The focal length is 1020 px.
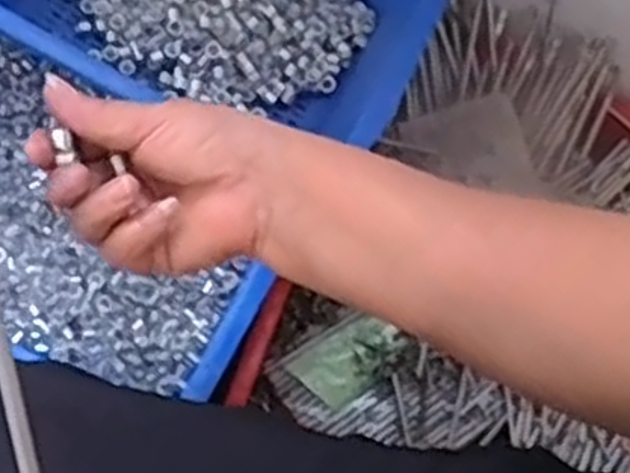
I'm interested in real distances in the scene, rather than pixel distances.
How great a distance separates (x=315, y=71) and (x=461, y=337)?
368mm

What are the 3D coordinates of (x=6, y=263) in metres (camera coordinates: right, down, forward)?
(-0.223, 0.020, 0.714)

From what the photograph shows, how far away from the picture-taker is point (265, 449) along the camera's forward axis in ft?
1.684

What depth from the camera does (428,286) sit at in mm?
447

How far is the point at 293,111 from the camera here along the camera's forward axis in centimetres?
77.3

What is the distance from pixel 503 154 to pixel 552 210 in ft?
1.231

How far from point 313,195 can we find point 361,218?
0.023m

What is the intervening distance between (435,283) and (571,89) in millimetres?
427

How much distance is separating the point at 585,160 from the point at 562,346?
0.431m

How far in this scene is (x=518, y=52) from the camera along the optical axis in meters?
0.816

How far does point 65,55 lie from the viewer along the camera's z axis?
0.645 meters

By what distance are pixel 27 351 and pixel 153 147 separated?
0.285m

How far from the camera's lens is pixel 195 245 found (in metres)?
0.476

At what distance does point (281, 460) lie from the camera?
51.3 centimetres

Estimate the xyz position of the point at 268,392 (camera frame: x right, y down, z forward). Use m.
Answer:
(-0.038, 0.120, 0.794)

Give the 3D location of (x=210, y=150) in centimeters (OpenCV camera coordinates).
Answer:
(-4.8, -3.9, 46.0)

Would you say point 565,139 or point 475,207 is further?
point 565,139

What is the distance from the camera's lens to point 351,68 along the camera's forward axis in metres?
0.787

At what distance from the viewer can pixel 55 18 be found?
74.5 cm
